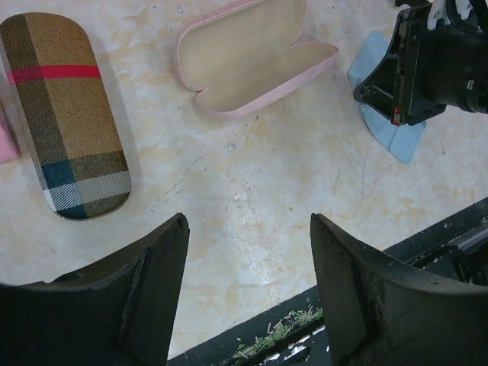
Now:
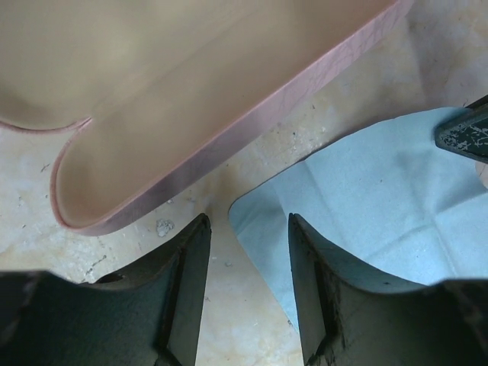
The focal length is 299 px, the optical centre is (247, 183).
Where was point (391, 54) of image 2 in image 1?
[326, 86]
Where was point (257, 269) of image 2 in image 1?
[274, 175]
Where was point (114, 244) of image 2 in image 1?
[206, 151]
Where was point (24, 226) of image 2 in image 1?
[163, 135]
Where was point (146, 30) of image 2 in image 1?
[234, 57]
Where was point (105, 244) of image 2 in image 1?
[202, 150]
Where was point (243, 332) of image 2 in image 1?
[267, 210]
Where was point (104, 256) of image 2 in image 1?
[201, 157]
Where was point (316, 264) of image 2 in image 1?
on the gripper
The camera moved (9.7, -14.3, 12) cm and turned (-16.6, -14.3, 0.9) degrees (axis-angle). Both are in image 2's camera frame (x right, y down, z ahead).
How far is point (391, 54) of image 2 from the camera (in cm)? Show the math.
Same point in image 1: (326, 86)
Lens distortion: small
Without the rotation = (326, 86) rotated by (16.6, 14.3, -0.9) degrees = (433, -46)
Parallax in y = -46 - 54 = -100 px
Pixels from centre = -46 - 183 = -229 px
Depth = (focal length * move down - pixels from centre * move ahead) / parallax = (299 * (-14.3) - (-229) * 12) / (-100) = (-4275.7 - (-2748)) / (-100) = -1527.7 / (-100) = 15.3 cm
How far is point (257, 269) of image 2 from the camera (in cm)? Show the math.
Same point in image 1: (274, 175)
Lens distortion: small
Without the rotation = (274, 175) rotated by (16.6, 14.3, -0.9) degrees = (356, 80)
Parallax in y = 80 - 269 = -189 px
Pixels from centre = 80 - 183 = -103 px
Depth = (focal length * move down - pixels from centre * move ahead) / parallax = (299 * (-14.3) - (-103) * 12) / (-189) = (-4275.7 - (-1236)) / (-189) = -3039.7 / (-189) = 16.1 cm
